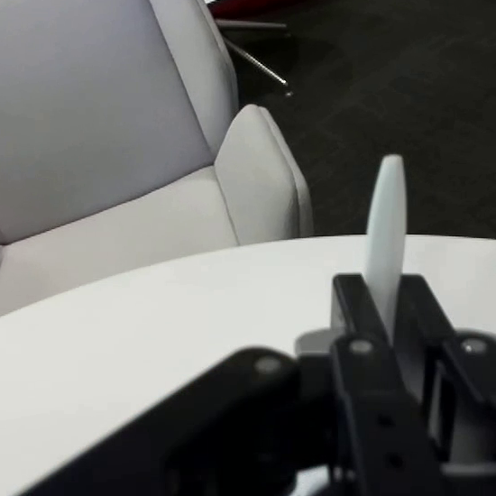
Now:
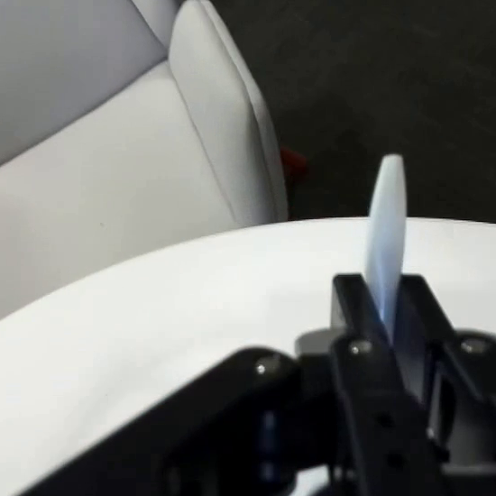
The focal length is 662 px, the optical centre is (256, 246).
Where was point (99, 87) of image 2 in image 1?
[144, 178]
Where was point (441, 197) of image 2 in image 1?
hidden
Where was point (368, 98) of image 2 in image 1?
hidden
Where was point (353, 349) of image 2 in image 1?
on the gripper
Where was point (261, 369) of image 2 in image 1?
on the gripper
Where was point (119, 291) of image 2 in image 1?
[164, 286]
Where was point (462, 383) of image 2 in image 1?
on the gripper
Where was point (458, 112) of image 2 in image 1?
hidden
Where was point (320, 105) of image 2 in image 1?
hidden
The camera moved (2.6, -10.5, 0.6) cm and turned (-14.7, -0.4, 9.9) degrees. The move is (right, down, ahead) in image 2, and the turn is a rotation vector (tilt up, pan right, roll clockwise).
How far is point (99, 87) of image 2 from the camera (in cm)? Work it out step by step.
In image 1: (144, 178)
Lens distortion: small
Corrected for the turn = (144, 178) rotated by (14.7, 0.4, -9.9) degrees = (117, 21)
Shift in y = 21 - 87 = -66 px
Pixels from centre = 21 - 246 = -225 px
Depth = (focal length · move down - pixels from centre · move ahead) / shift = (662 · (-10.5) - (-225) · 0.6) / (-66) = (-6951 - (-135)) / (-66) = -6816 / (-66) = 103.3 cm
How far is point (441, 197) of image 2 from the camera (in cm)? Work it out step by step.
In image 1: hidden, so can't triangulate
Estimated depth ≈ 116.0 cm
